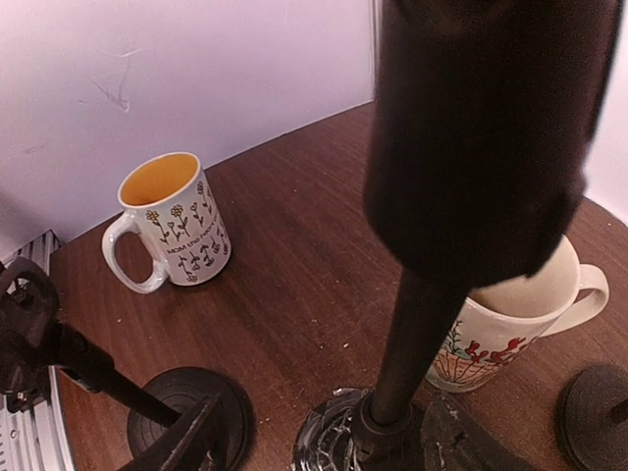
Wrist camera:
Relative to the camera, the spot at pixel 236,303 sits at a depth of 324 millimeters.
From where the picture was taken, the spot at pixel 232,379 is about 267 millimeters away.
Seen from the camera, the spot at pixel 275,382 lies at a depth of 263 millimeters.
The direct distance between the spot at pixel 297,155 and the spot at pixel 275,382 works out to 348 millimeters.
The spot at pixel 297,155 is at a depth of 507 millimeters.
The spot at pixel 312,190 has a depth from the camera of 442 millimeters.
